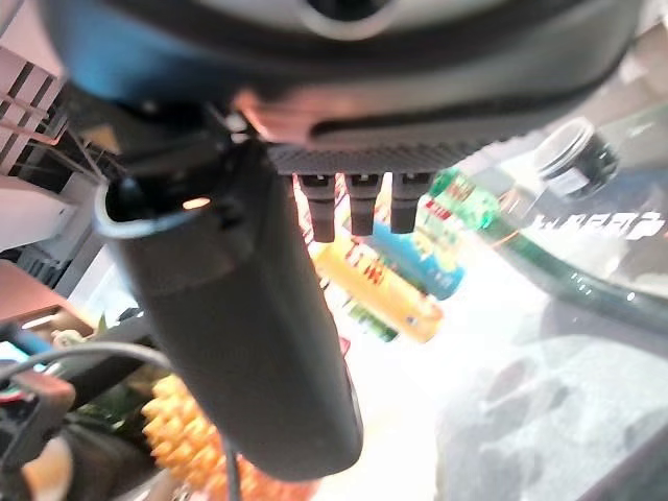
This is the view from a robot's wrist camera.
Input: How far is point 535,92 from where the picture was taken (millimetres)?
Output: About 51 millimetres
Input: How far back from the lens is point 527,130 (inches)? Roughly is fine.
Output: About 2 inches
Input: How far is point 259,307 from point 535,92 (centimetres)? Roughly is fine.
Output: About 6 centimetres
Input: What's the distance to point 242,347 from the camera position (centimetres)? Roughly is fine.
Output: About 7 centimetres
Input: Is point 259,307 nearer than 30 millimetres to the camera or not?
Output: No
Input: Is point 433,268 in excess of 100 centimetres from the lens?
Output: No
